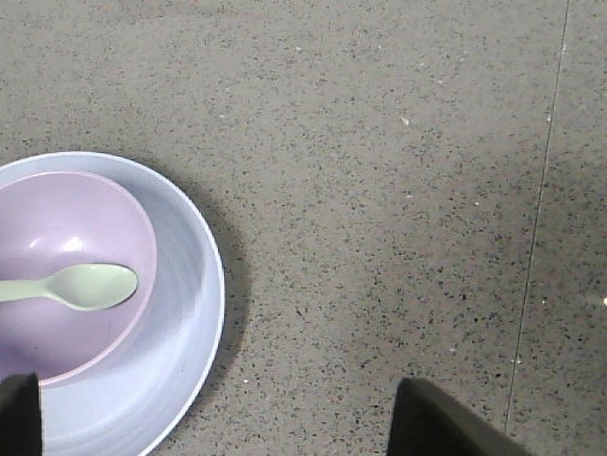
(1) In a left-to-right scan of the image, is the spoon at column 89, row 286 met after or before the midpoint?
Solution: Before.
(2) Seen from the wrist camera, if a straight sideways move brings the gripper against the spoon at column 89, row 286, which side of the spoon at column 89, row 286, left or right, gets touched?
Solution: Right.
